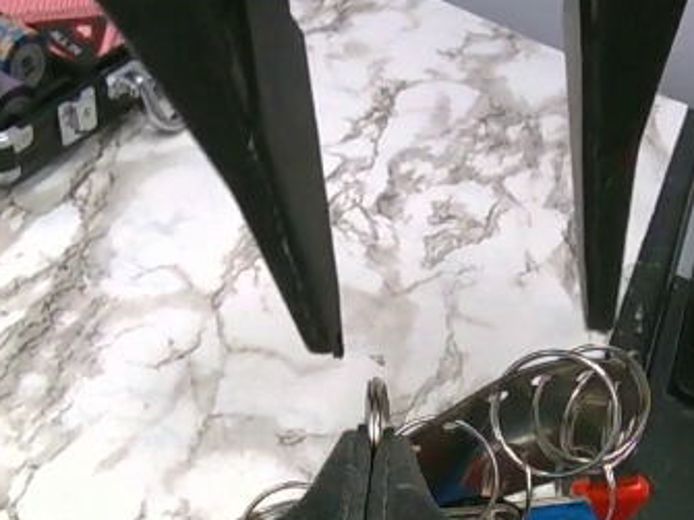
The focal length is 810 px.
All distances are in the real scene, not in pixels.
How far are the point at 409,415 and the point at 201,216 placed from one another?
0.169 meters

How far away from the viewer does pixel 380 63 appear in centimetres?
63.5

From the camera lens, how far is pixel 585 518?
0.166 m

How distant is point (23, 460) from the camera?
340 mm

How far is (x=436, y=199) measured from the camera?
52.4 cm

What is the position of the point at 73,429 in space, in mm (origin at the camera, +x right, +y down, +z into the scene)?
(-118, 74, 355)

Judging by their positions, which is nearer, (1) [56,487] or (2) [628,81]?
(2) [628,81]

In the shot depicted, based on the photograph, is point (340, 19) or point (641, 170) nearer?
point (641, 170)

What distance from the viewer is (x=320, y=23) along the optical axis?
26.07 inches

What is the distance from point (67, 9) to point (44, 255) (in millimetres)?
200

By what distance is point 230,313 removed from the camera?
0.421 meters

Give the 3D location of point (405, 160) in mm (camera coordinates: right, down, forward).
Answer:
(39, -65, 548)

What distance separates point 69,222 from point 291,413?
165mm

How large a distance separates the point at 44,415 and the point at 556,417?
0.273 metres

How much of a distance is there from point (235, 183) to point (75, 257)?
316 millimetres

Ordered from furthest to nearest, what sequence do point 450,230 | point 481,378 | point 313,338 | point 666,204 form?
point 666,204 → point 450,230 → point 481,378 → point 313,338

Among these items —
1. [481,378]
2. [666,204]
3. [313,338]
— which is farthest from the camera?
[666,204]

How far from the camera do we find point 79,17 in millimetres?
547

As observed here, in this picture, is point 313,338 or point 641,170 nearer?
point 313,338

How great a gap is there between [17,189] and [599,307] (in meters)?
0.388

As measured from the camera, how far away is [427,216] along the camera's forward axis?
0.509 m

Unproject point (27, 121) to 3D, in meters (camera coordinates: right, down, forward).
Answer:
(-0.165, -0.071, 0.444)

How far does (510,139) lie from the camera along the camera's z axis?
593mm
